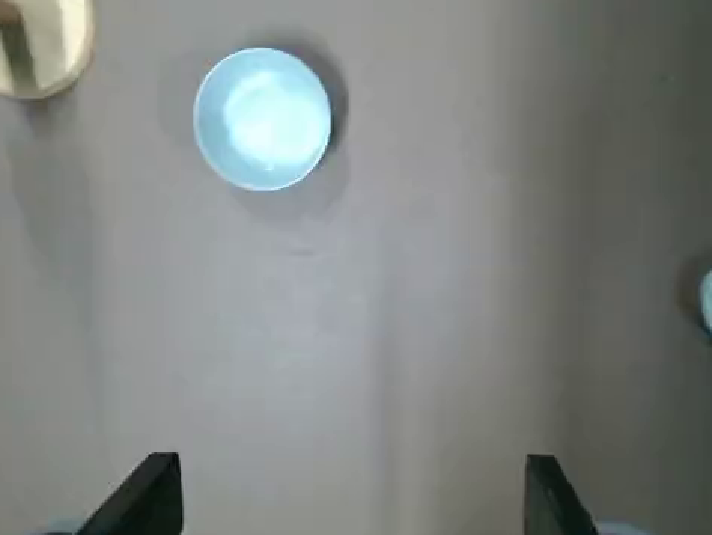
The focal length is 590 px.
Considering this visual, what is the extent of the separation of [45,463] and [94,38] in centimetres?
45.5

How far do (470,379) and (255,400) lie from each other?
22.4 cm

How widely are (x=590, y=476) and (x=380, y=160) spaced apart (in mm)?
387

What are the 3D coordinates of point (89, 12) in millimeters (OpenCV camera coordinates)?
(-245, -234, 550)

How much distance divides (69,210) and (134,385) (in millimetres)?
191

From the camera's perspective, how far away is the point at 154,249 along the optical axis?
0.595 meters

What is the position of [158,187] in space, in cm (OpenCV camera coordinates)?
(-19.2, -7.8, 58.2)

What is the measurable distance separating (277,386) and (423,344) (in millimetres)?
158

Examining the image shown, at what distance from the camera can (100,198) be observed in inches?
23.28

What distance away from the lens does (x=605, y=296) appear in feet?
1.800

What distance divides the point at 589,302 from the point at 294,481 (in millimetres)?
359

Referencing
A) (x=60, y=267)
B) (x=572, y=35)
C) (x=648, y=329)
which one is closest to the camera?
(x=572, y=35)

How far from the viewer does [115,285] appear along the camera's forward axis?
60.8 centimetres

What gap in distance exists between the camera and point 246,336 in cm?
60.2

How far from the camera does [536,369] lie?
1.875 feet

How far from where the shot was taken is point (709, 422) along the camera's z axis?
56.1cm

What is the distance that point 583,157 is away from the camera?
52.6cm

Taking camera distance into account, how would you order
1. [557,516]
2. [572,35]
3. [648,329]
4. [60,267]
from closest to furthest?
[557,516] < [572,35] < [648,329] < [60,267]

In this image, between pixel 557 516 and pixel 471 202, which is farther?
pixel 471 202

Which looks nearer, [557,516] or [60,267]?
[557,516]

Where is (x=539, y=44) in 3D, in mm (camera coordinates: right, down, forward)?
(164, -198, 511)

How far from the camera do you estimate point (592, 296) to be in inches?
21.66

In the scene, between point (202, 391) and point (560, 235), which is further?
point (202, 391)
